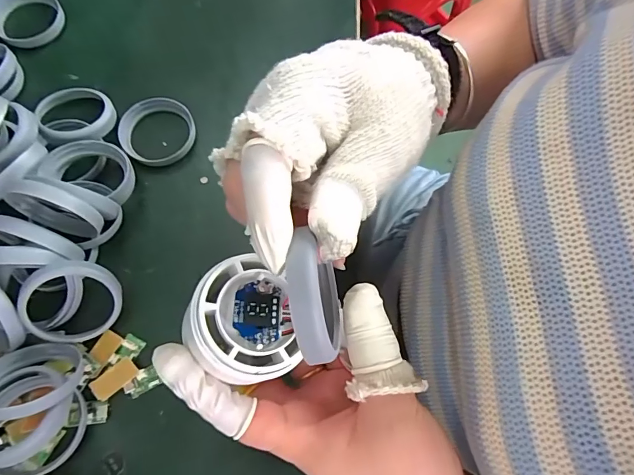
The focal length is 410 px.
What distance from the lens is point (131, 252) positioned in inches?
12.52

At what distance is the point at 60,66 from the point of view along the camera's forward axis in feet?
1.243

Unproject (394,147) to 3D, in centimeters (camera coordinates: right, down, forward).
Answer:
(3.3, -3.8, 17.8)

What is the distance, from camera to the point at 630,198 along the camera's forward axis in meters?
0.167

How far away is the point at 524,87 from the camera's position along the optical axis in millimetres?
223

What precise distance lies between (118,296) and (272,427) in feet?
0.521

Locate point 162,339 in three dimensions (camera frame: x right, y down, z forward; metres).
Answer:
(-0.111, 0.074, 0.299)

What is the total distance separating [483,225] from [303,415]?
0.130 metres

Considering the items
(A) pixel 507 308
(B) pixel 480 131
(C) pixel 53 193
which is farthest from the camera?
(C) pixel 53 193

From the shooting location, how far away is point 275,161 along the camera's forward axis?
158mm

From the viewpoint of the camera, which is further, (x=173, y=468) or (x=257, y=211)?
(x=173, y=468)

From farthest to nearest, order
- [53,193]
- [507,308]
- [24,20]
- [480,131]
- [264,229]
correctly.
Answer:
[24,20]
[53,193]
[480,131]
[507,308]
[264,229]

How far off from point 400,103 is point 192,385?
0.157 metres

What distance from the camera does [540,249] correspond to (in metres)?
0.186

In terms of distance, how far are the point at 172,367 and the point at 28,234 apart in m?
0.155

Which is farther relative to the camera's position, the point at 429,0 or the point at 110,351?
the point at 429,0

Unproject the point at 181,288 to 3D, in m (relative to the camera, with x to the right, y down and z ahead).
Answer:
(-0.102, 0.039, 0.313)

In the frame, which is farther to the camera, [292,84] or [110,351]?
[110,351]

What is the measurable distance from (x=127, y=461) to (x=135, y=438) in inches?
0.54

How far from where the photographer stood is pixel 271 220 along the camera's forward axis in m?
0.155

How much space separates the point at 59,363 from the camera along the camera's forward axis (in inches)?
11.42

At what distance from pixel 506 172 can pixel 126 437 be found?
0.283 metres

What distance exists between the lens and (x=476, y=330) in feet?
0.659
